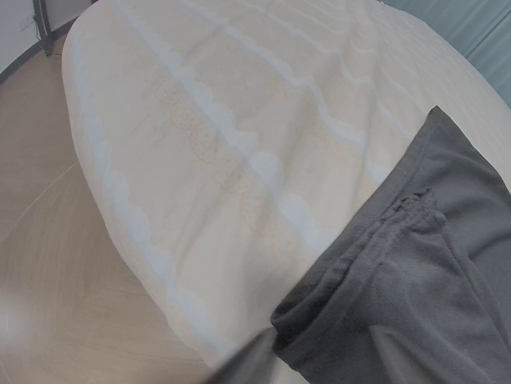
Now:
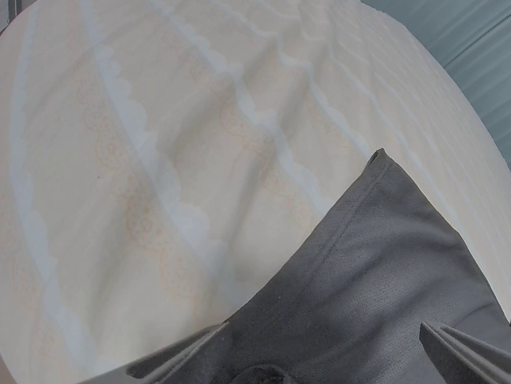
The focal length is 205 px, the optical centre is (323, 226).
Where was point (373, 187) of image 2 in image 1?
[434, 128]
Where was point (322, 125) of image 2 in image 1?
[394, 90]
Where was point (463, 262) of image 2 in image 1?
[504, 195]
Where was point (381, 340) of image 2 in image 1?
[459, 220]
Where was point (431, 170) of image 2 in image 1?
[469, 130]
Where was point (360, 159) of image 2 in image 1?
[421, 113]
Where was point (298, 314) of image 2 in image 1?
[409, 184]
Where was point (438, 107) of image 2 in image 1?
[467, 89]
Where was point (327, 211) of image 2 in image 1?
[410, 137]
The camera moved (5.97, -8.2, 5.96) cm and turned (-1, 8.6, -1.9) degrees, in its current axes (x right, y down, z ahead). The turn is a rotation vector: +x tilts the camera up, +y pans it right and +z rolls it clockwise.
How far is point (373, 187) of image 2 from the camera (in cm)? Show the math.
Same point in image 1: (434, 128)
Lens distortion: too large to triangulate
Depth by eye ≈ 16.4 cm
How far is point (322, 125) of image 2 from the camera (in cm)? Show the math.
Same point in image 1: (394, 90)
Lens distortion: too large to triangulate
Depth by eye ≈ 16.4 cm
